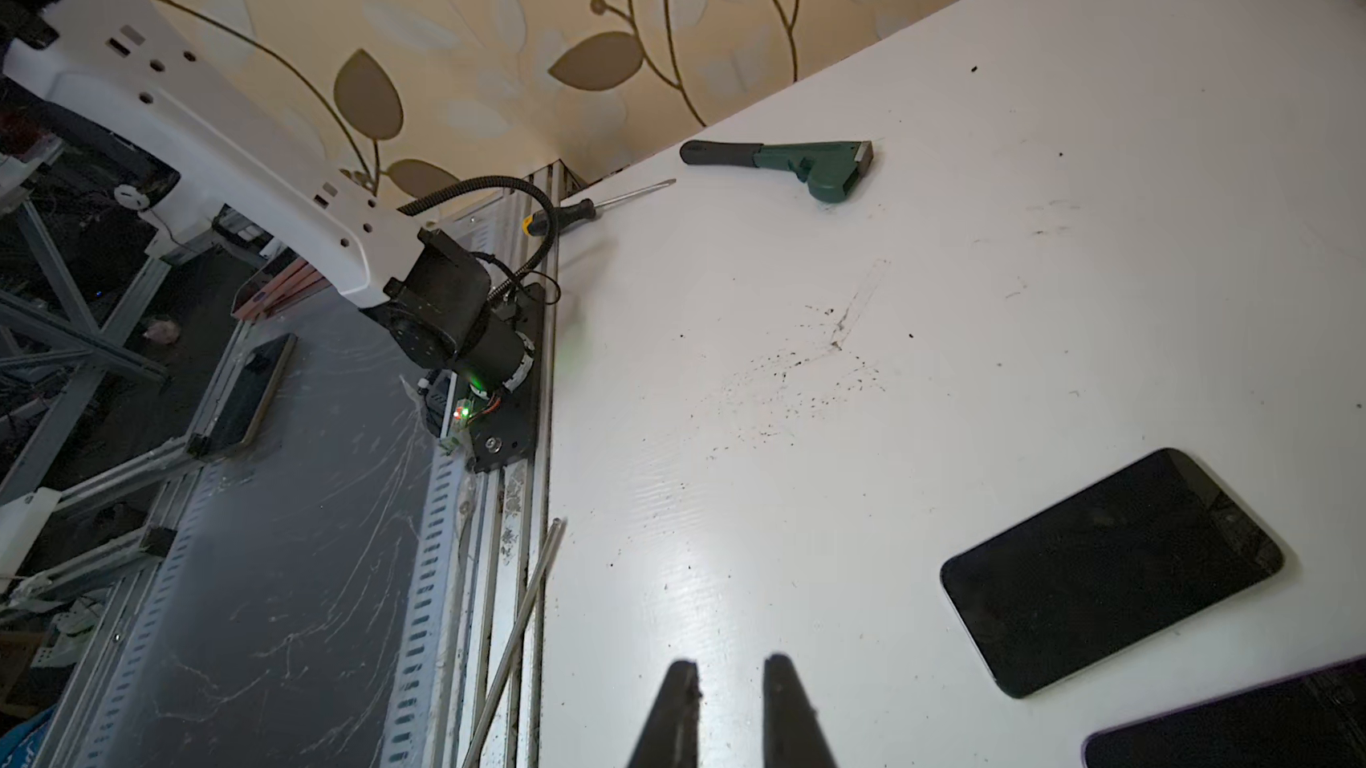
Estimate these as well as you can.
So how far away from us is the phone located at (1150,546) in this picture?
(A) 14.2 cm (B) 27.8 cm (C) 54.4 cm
(B)

